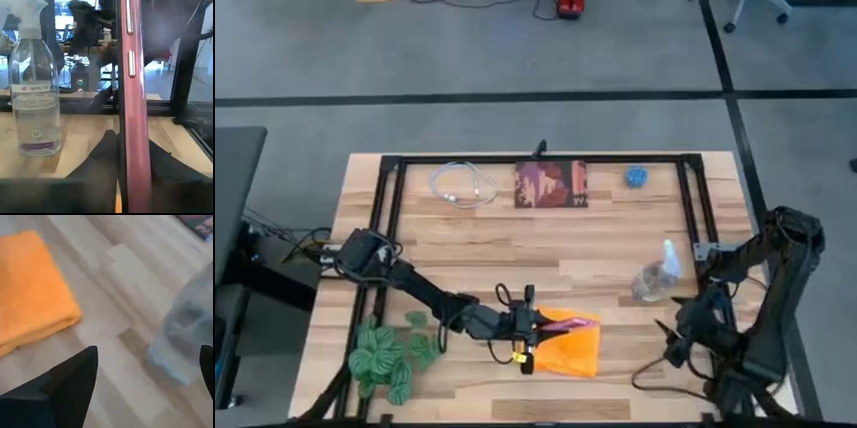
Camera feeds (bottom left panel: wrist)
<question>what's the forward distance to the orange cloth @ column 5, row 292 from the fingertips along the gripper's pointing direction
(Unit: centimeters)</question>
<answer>19.4 centimeters in the pointing direction.</answer>
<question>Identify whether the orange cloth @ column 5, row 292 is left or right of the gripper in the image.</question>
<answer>Left!</answer>
